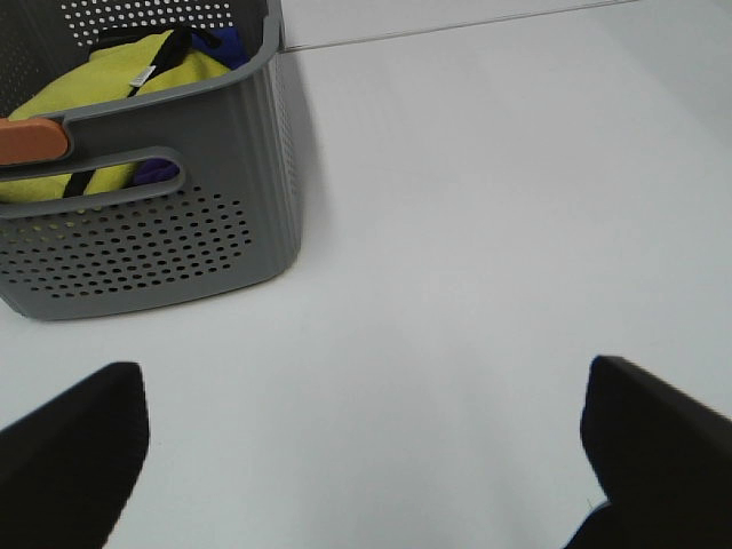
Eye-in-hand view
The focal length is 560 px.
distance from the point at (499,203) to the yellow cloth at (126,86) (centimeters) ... 32.0
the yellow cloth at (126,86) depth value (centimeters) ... 45.7
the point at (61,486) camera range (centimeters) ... 9.0
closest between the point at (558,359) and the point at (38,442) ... point at (38,442)
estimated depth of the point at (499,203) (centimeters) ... 48.2
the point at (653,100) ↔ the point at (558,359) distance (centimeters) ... 32.6
